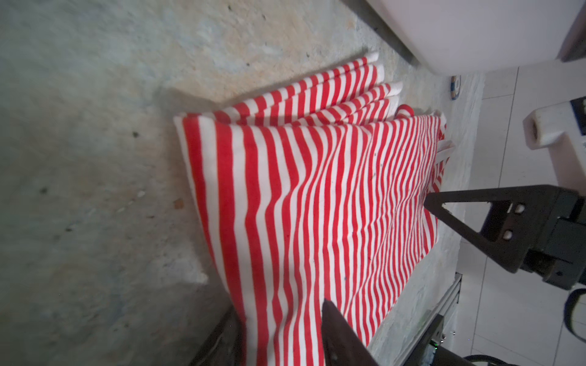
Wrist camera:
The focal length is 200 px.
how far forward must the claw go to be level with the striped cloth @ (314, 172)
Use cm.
3.4
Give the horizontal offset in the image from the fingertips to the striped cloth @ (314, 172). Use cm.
1.6 right
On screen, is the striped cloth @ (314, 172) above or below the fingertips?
above
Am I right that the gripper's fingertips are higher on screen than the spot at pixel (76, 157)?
no
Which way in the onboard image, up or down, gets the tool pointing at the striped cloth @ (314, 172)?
up
